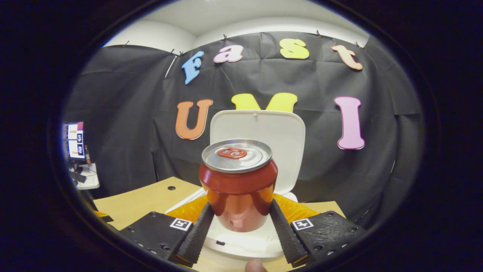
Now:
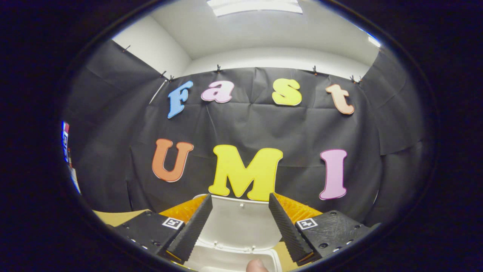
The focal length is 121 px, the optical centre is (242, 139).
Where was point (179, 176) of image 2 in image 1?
[202, 131]
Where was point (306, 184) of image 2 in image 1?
[323, 130]
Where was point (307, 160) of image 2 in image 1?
[322, 105]
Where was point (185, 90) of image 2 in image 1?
[197, 58]
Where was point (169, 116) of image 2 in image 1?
[186, 82]
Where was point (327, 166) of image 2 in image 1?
[342, 112]
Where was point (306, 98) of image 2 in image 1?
[313, 53]
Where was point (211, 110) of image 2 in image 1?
[225, 68]
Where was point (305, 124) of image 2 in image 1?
[316, 73]
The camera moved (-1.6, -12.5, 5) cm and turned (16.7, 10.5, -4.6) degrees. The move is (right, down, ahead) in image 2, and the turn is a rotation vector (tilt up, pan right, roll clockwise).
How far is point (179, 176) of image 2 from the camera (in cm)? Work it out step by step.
Match in image 1: (202, 131)
Lens distortion: too large to triangulate
Estimated depth: about 61.0 cm
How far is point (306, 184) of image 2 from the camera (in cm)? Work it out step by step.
Match in image 1: (323, 130)
Lens distortion: too large to triangulate
Estimated depth: about 48.6 cm
